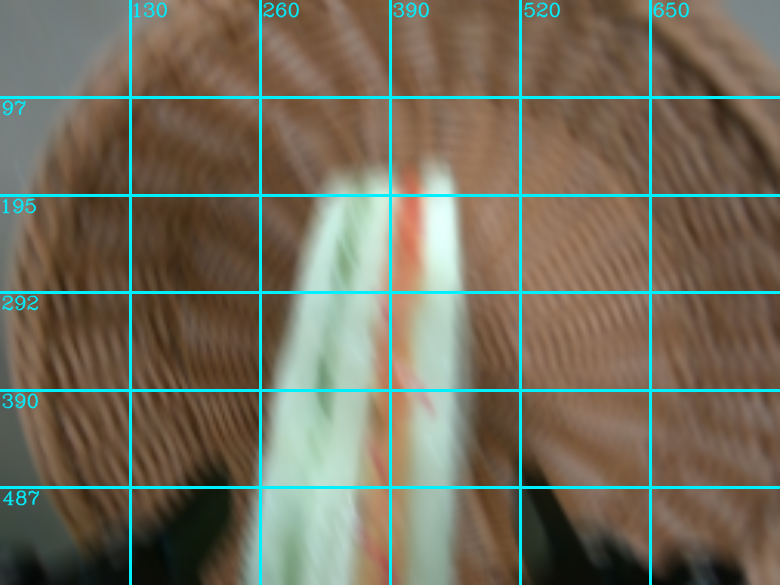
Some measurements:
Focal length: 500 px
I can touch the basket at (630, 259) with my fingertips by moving 9.9 cm right, 6.8 cm up and 4.7 cm forward.
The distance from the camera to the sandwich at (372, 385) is 13.3 cm.
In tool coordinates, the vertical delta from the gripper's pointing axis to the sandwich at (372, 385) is 3.8 cm up.
